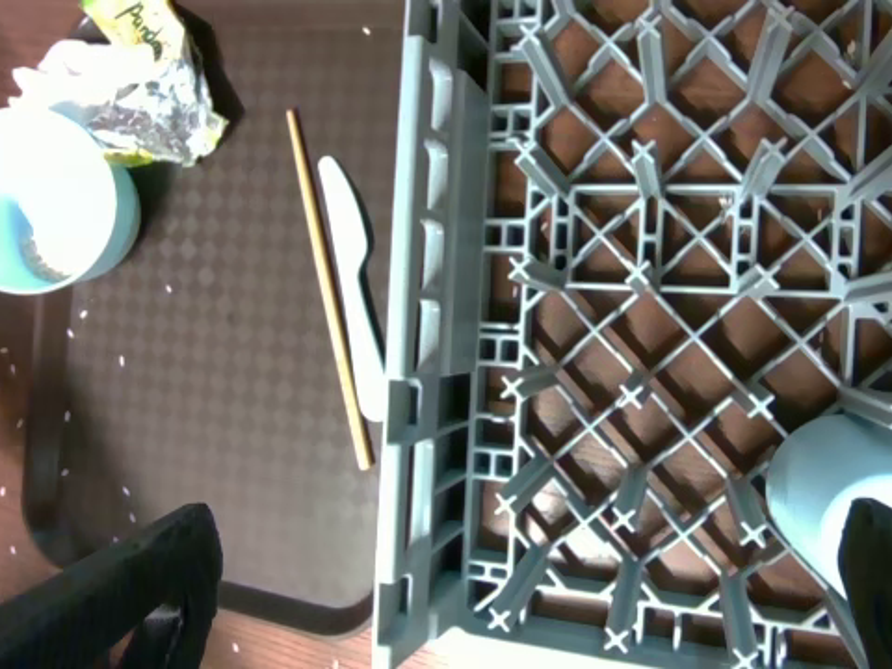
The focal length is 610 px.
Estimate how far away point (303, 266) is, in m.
0.40
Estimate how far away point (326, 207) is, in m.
0.39
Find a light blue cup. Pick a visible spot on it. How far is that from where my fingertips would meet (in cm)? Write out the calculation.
Where the fingertips would meet: at (531, 553), depth: about 9.5 cm
Light blue cup: at (32, 184), depth: about 40.5 cm
Forward = object depth - fingertip depth = 40.5 - 9.5 = 31.0 cm
Right of the fingertips: about -33.9 cm
Down from the fingertips: about -13.4 cm
Distance = sqrt(forward^2 + right^2 + down^2) = sqrt(31.0^2 + (-33.9)^2 + (-13.4)^2) = 47.9 cm
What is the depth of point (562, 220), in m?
0.34
